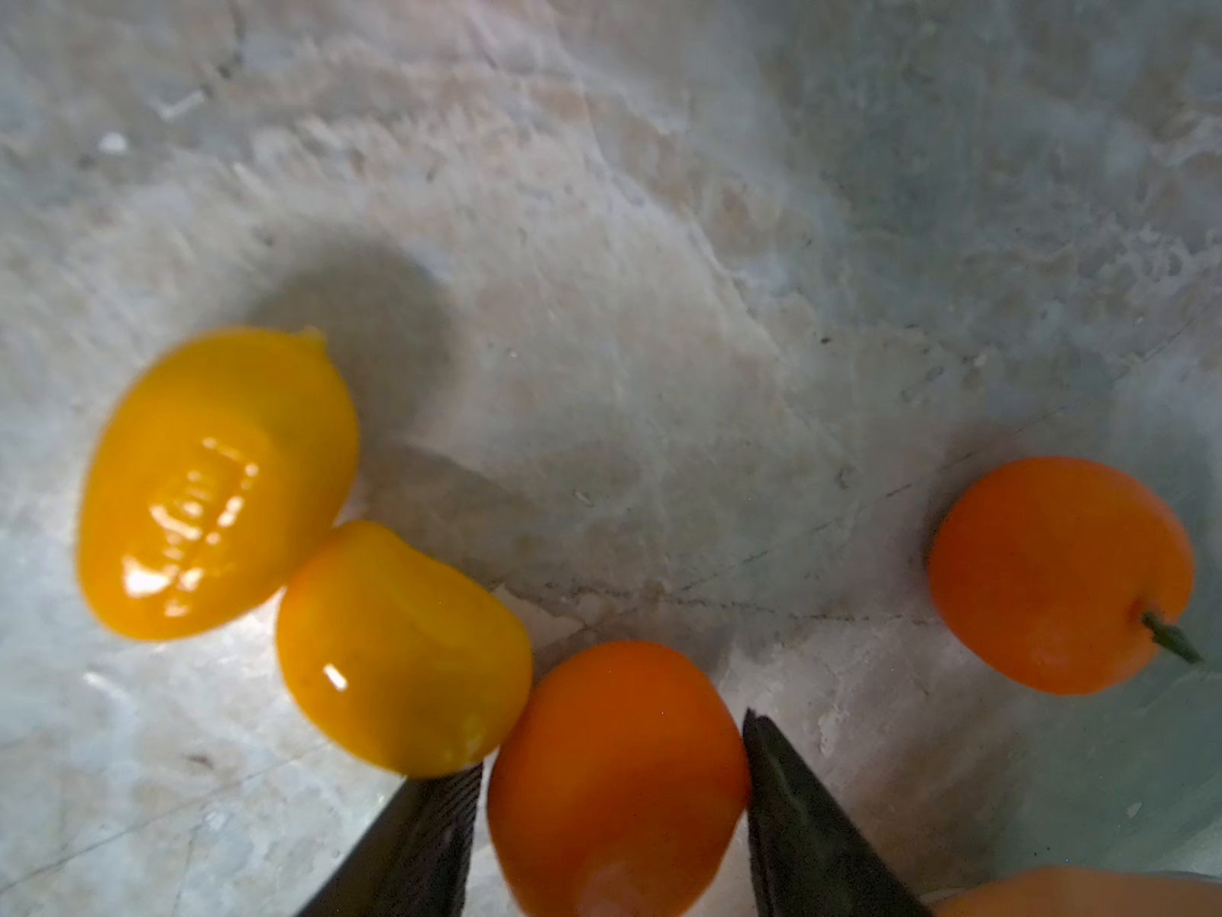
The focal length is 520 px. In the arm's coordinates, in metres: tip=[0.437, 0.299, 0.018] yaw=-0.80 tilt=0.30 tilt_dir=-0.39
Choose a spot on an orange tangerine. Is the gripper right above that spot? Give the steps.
Orange tangerine: at (619, 793)
Where the gripper would land: (600, 747)
Gap right in the picture ≈ -0.002 m
Gap up in the picture ≈ 0.010 m, after correcting for the viewing angle (in raw pixels, the point is below the landing spot)
Picture right, in the arm's axes = (cos(yaw), sin(yaw)) = (cos(-0.80), sin(-0.80)) = (0.697, -0.717)
Picture up, in the arm's axes = (-sin(yaw), cos(yaw)) = (0.717, 0.697)
Move = gap right × picture right + gap up × picture up = -0.002 × (0.697, -0.717) + 0.010 × (0.717, 0.697) = (0.006, 0.008) m
Goal = tip + move = (0.437, 0.299) + (0.006, 0.008) = (0.443, 0.307) m
Length of the move = √(0.006² + 0.008²) = 0.010 m
Lined up (within 0.02 m)? 0.010 < 0.02, so yes
